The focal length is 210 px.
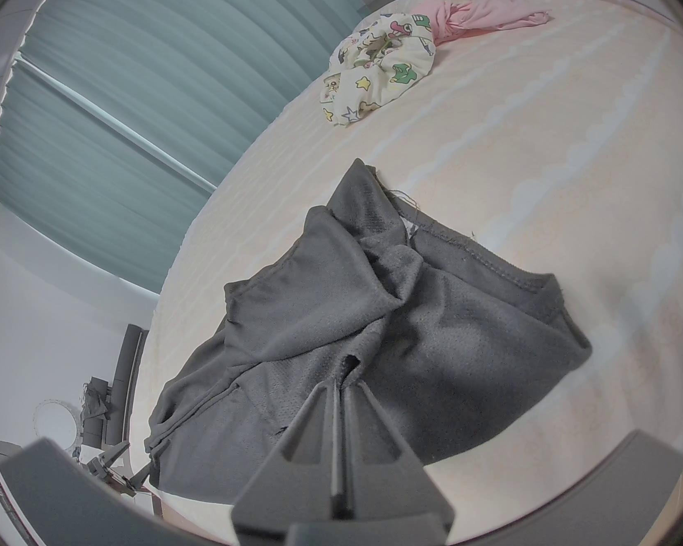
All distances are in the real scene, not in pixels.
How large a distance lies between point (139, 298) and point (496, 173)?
9.310 feet

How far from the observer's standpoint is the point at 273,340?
0.486 ft

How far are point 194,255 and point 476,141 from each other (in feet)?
2.506

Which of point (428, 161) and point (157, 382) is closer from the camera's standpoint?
point (428, 161)

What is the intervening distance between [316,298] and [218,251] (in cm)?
37.3

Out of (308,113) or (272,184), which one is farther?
(308,113)

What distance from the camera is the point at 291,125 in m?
0.555

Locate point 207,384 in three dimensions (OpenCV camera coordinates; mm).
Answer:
(-155, 131, 206)

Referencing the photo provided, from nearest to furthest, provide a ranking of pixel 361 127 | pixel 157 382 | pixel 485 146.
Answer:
pixel 485 146
pixel 361 127
pixel 157 382

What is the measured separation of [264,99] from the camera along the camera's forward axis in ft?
3.686

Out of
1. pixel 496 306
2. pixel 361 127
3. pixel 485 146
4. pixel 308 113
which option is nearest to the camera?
pixel 496 306

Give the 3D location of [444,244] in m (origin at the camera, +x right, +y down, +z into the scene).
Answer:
(0.060, -0.017, 0.117)

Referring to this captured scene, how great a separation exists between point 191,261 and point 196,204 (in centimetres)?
121.2

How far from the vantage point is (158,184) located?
1236mm

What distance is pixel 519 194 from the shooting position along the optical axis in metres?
0.097

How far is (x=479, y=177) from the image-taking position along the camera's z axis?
0.118m

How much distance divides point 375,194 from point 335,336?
104 mm

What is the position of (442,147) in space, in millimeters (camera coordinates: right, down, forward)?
(82, -101, 148)

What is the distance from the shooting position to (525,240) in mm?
88

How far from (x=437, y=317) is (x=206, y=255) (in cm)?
54.7

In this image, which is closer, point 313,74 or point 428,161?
point 428,161

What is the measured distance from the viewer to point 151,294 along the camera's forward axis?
6.116 feet

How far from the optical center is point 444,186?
0.439 ft
